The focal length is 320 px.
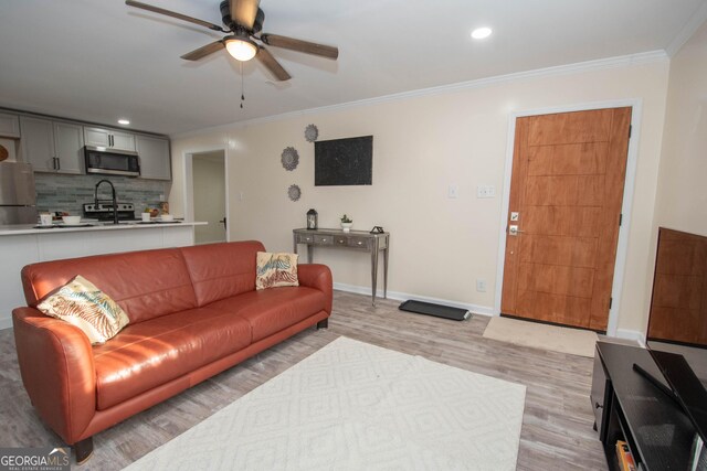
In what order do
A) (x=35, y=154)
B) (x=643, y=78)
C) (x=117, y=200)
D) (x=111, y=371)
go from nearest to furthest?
(x=111, y=371)
(x=643, y=78)
(x=35, y=154)
(x=117, y=200)

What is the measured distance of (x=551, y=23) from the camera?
2.13 metres

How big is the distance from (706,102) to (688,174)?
1.45 ft

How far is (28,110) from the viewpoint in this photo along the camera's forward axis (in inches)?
172

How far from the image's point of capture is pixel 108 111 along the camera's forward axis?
443 cm

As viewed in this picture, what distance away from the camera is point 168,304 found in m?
2.26

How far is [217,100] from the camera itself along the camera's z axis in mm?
3908

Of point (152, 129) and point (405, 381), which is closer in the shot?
point (405, 381)

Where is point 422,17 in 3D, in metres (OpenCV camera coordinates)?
(0.45, -1.44, 2.08)

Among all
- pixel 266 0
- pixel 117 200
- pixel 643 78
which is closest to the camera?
pixel 266 0

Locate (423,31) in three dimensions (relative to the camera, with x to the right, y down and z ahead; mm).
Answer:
(501, -1461, 2258)

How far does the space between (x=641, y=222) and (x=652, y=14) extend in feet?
5.04

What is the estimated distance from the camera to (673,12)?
198 centimetres

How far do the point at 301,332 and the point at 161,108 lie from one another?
360 cm

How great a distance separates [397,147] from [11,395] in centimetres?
370

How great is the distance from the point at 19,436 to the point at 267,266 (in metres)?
1.74

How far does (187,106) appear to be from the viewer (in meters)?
4.14

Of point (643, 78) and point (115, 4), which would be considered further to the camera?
point (643, 78)

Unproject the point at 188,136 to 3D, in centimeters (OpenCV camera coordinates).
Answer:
(-300, -180, 573)

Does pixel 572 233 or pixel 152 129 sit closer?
pixel 572 233

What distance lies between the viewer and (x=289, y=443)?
1.53 m

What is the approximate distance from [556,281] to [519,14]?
2.28 metres

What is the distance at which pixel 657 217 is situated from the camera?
2506 millimetres
